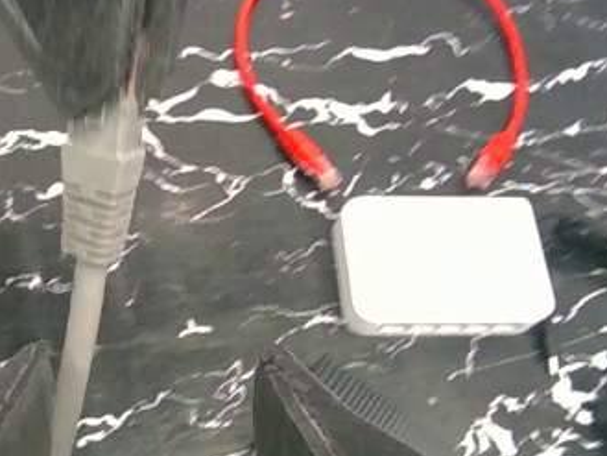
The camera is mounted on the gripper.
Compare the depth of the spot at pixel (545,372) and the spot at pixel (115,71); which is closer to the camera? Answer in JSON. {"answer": "spot at pixel (115,71)"}
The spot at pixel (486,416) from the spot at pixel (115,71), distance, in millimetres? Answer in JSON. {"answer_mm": 340}
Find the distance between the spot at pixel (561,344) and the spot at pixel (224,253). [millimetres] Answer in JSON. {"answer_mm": 185}
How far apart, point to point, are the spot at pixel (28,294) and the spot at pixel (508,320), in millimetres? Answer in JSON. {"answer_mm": 244}
